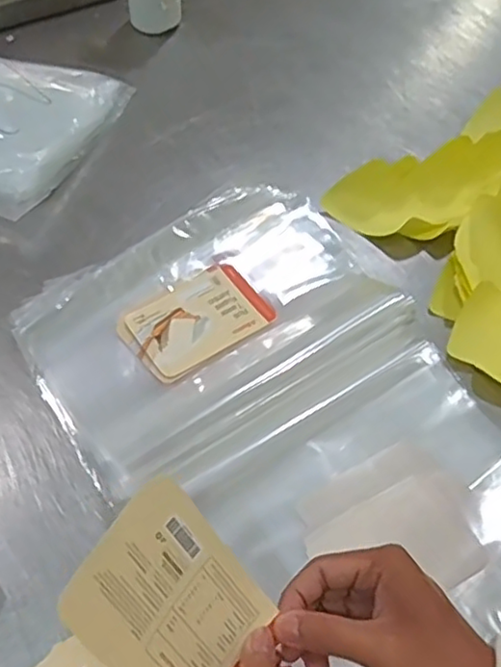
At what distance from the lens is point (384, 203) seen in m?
0.74

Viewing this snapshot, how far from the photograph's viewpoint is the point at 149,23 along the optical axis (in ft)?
2.93

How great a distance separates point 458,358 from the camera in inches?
25.16

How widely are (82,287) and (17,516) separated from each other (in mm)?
224

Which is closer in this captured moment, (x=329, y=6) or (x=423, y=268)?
(x=423, y=268)

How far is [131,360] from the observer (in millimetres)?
598

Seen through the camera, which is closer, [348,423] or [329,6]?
[348,423]

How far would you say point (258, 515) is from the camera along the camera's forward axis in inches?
21.13

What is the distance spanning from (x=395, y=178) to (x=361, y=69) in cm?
22.0

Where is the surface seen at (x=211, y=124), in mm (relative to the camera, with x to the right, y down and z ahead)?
(-49, -256, 802)

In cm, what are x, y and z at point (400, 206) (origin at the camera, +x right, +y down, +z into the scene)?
(16.7, -14.2, 74.6)

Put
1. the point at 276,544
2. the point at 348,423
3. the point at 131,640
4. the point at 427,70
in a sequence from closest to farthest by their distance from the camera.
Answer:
1. the point at 131,640
2. the point at 276,544
3. the point at 348,423
4. the point at 427,70

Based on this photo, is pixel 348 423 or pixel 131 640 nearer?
pixel 131 640

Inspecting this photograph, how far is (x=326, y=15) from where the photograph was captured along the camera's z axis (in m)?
0.93

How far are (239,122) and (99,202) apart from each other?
205 mm

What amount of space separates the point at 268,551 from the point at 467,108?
63.8cm

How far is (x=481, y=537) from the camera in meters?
0.54

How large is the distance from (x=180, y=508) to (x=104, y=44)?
0.77 metres

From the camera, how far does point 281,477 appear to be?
0.55m

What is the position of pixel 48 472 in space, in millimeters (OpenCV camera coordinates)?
(-178, 122, 555)

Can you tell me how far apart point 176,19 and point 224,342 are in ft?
1.76

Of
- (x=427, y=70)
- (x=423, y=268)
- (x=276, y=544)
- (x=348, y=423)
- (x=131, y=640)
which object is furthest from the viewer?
(x=427, y=70)

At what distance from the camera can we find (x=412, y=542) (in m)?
0.53
